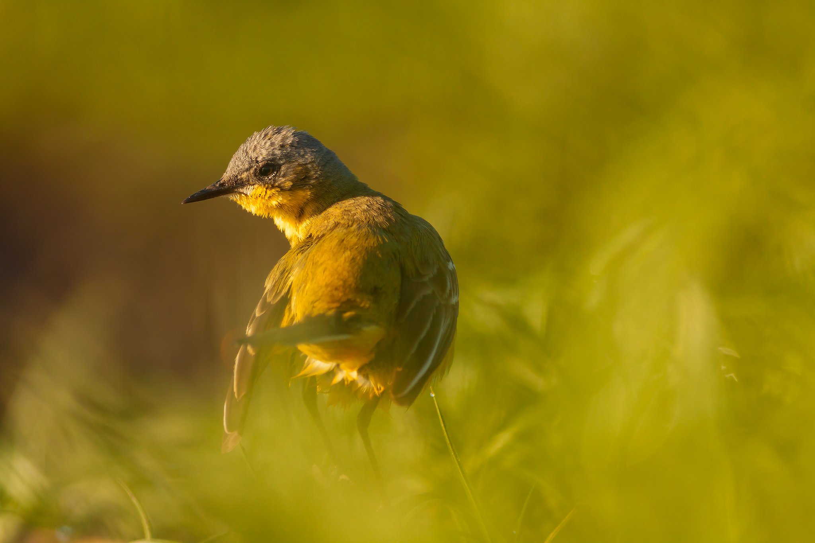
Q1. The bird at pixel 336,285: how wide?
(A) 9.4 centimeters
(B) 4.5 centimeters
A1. B

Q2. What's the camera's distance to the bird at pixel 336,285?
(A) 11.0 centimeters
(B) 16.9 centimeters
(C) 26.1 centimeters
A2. B

